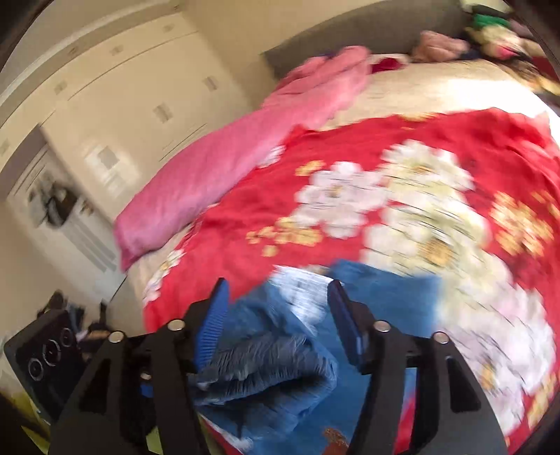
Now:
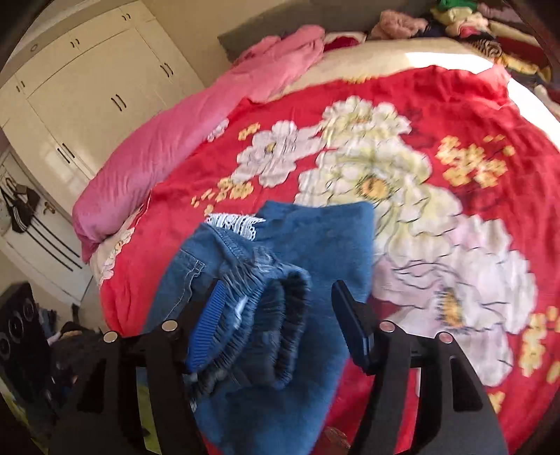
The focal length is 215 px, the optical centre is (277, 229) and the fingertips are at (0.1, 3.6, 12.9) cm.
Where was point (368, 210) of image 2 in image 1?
[434, 282]
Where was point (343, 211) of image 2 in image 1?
[415, 283]
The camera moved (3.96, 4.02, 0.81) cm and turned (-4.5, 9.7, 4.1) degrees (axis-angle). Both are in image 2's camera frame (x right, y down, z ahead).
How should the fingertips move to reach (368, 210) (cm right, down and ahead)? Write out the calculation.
Match in image 1: (434, 282)
Lens distortion: too large to triangulate
Depth ~ 16.5 cm
Right of the camera ~ 7.4 cm
Down from the camera ~ -1.6 cm
From the fingertips = (right, down, depth) - fingertips = (7.4, -1.6, 16.5) - (0.1, 3.6, 12.9) = (7.3, -5.2, 3.6) cm
Between the fingers? no
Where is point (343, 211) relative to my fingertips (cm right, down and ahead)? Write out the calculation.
Match in image 1: (415, 283)
Lens distortion: too large to triangulate
Depth ~ 17.0 cm
Right of the camera = (x - centre x) * depth / focal length = (343 - 277) * 17.0 / 215 = 5.2 cm
Down from the camera = (y - centre y) * depth / focal length = (211 - 229) * 17.0 / 215 = -1.4 cm
From the fingertips = (right, down, depth) - fingertips = (5.2, -1.4, 17.0) - (0.1, 3.6, 12.9) = (5.1, -5.0, 4.1) cm
Between the fingers? no
